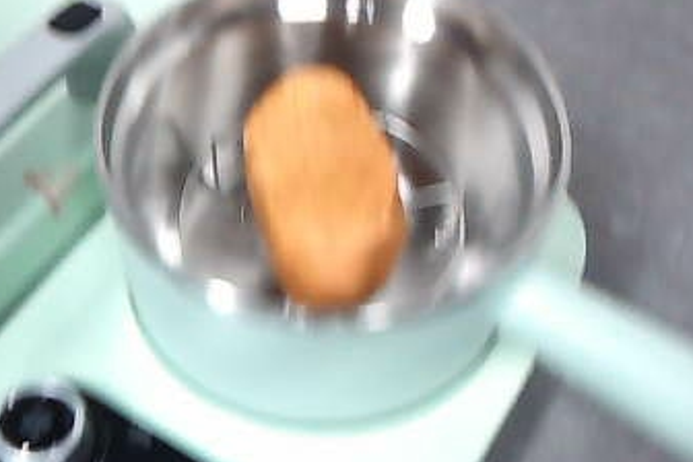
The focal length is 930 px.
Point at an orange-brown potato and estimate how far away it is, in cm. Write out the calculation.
Pixel: (326, 182)
Opposite edges: (251, 200), (399, 175)
Size in the image = sqrt((399 - 251)^2 + (200 - 175)^2) = 150 px
Actual size: about 4.9 cm
Distance = focal length * actual size / size in the image = 930 * 4.9 / 150 = 30.4 cm
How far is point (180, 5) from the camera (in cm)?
32.9
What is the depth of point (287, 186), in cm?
30.3
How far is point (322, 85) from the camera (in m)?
0.320
